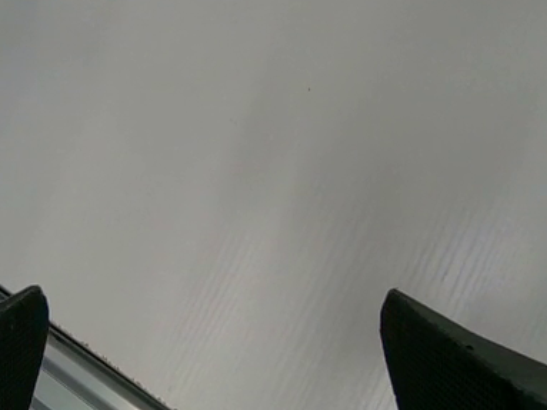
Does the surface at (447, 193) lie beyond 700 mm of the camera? No.
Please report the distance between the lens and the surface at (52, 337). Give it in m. Around 0.379 m.
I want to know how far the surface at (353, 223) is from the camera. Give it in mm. Around 308 mm.
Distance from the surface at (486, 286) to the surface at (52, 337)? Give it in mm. Around 283 mm.
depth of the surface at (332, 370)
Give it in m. Around 0.302 m.
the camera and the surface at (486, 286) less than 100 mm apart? No.
